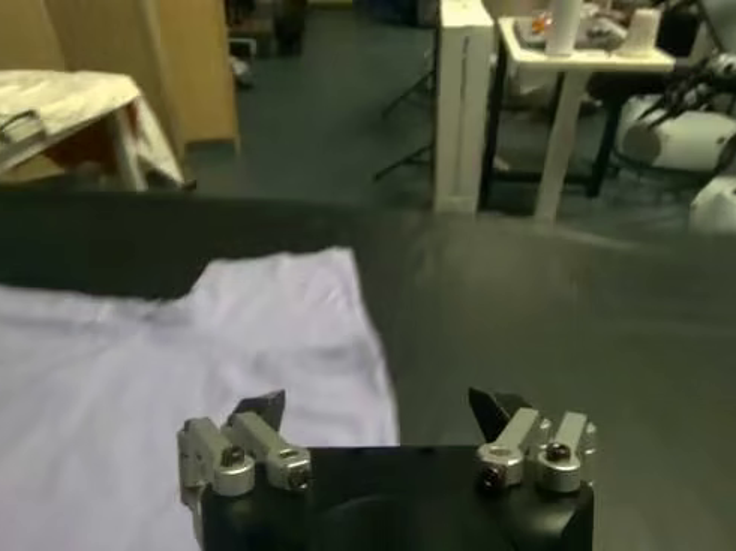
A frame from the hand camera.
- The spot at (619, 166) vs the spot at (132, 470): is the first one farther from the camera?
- yep
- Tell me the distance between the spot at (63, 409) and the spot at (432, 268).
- 34.7 cm
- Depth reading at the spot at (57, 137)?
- 100.2 cm
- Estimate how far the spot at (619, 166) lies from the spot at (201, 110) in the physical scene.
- 217.9 cm
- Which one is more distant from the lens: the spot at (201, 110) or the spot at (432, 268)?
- the spot at (201, 110)
